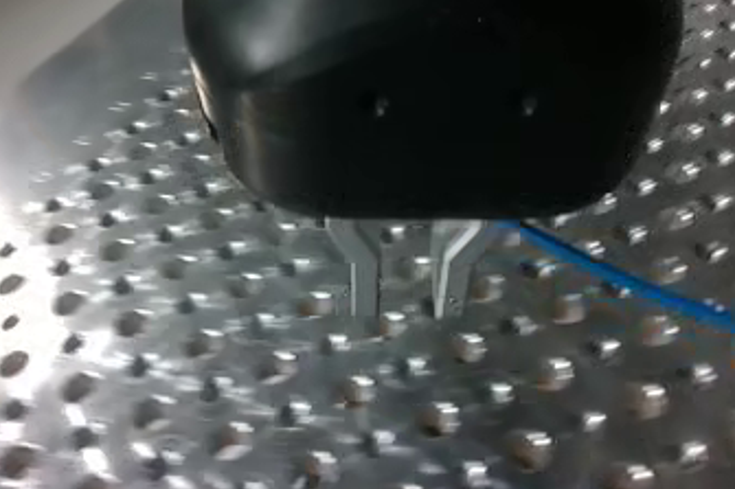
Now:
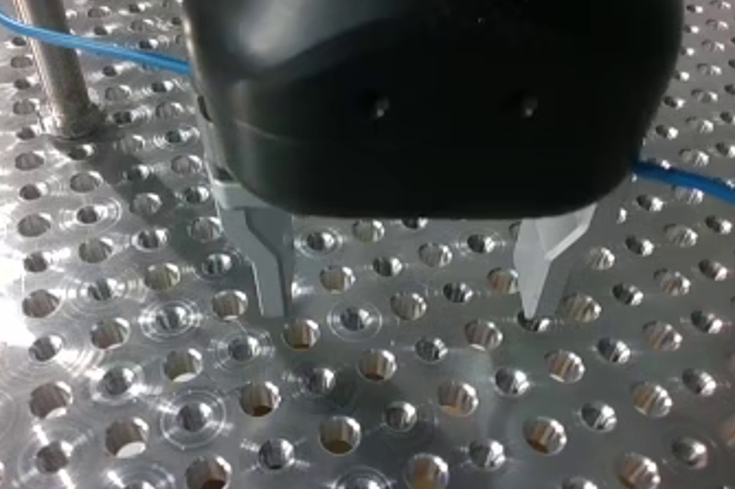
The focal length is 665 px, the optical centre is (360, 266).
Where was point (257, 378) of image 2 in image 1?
[541, 353]
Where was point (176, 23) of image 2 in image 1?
hidden
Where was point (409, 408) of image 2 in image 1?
[701, 367]
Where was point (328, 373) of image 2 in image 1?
[608, 342]
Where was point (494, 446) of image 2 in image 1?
out of view
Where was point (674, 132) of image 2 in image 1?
out of view
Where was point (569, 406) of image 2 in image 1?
out of view
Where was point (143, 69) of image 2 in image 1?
hidden
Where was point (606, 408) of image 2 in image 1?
out of view
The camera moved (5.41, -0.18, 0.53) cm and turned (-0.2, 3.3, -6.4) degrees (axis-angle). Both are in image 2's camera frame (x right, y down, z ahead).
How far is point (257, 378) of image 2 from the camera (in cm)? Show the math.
Match in image 1: (541, 353)
Lens distortion: small
Without the rotation = (541, 353) rotated by (0.2, -3.3, 6.4) degrees = (490, 367)
Shift in x = 490 - 257 = 233 px
Pixels from centre = 490 - 360 = 130 px
Depth = (focal length * move right - pixels from centre * move ahead) / shift = (665 * 5.41 - 130 * 0.53) / 233 = (3597.65 - 68.9) / 233 = 3528.75 / 233 = 15.1 cm
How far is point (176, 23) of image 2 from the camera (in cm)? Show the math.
Match in image 1: hidden, so can't triangulate
Depth: about 25.6 cm
